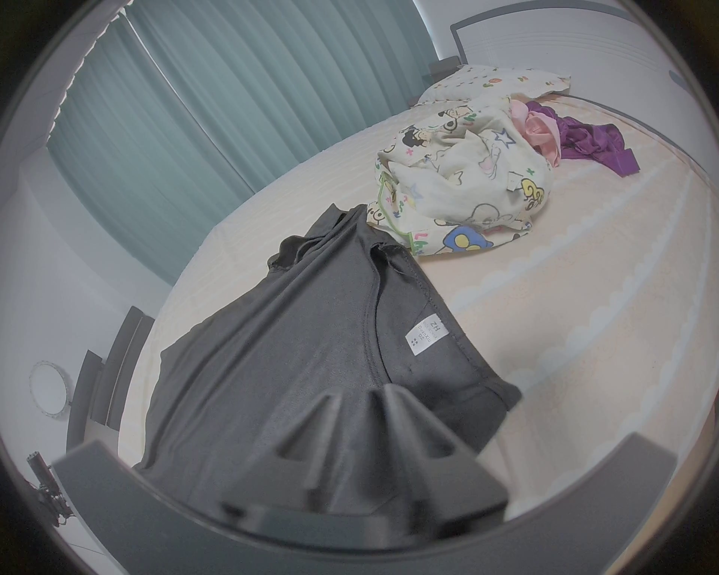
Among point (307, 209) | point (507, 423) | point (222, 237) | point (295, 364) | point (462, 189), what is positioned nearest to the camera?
point (507, 423)

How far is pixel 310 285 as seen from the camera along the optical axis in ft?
0.77

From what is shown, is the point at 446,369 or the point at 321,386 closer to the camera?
the point at 446,369

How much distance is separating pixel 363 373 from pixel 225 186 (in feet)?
5.96

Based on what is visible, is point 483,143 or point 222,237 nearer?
point 483,143

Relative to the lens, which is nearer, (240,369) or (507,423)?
(507,423)

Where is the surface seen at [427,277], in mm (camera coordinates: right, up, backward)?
(59, 9, -165)

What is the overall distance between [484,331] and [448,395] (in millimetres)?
54

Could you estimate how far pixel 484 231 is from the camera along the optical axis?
0.16 metres

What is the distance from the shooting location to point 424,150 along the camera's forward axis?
20.8cm

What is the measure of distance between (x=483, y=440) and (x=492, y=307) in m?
0.10

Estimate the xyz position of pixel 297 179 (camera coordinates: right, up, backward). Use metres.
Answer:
(-0.249, 0.435, -0.702)

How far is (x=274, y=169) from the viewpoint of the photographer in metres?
1.27

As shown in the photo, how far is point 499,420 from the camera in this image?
88 millimetres

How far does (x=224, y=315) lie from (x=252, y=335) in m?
0.12

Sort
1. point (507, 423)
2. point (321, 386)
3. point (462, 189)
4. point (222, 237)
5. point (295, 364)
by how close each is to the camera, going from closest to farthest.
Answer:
point (507, 423)
point (462, 189)
point (321, 386)
point (295, 364)
point (222, 237)

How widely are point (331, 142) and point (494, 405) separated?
161.7 centimetres

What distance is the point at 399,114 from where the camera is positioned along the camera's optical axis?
836mm

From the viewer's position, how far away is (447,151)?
16.1 centimetres

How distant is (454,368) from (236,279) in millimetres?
412

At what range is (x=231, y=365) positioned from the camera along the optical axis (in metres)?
0.20

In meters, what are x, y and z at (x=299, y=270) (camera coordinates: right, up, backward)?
(-0.079, 0.023, -0.252)

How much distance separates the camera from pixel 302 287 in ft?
0.77
